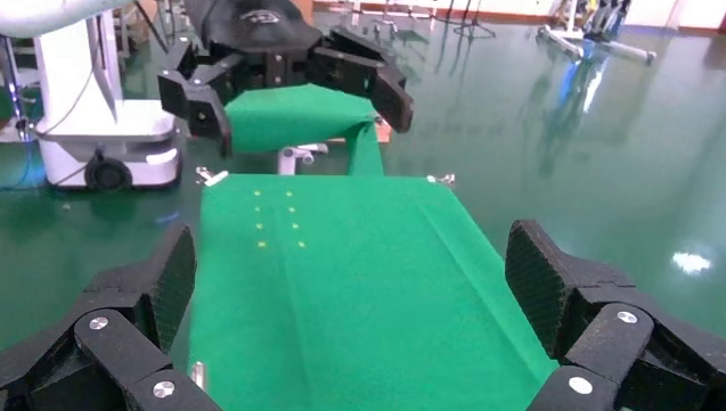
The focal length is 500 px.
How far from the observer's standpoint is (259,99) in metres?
1.52

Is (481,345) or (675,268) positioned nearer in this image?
(481,345)

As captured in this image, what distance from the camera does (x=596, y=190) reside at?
221.5cm

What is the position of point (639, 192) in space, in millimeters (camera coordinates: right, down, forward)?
(1182, -53, 2235)

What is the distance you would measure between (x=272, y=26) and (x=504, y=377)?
584 mm

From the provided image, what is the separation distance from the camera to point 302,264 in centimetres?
86.2

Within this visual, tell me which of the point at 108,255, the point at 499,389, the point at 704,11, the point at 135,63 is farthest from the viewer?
the point at 704,11

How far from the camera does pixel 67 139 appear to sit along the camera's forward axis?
1.72 meters

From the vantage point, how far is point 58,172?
175.2 centimetres

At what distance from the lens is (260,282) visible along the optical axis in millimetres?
807

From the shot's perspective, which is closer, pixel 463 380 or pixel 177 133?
pixel 463 380

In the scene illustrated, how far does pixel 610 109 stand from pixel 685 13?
113.60 inches

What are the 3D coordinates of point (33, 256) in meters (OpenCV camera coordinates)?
(-1.036, 0.162, 1.470)

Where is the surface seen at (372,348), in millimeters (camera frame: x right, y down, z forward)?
(11, 206, 717)

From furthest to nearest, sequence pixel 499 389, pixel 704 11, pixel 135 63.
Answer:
pixel 704 11 > pixel 135 63 > pixel 499 389

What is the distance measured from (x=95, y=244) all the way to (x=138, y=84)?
1.44 meters

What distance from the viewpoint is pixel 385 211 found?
102.7 centimetres

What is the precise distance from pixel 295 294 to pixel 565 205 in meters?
1.59

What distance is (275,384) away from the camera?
25.51 inches

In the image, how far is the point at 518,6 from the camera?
4708mm

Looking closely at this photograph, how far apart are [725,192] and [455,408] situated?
223.1 cm

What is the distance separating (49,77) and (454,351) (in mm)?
1671

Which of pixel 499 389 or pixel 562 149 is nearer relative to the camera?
pixel 499 389
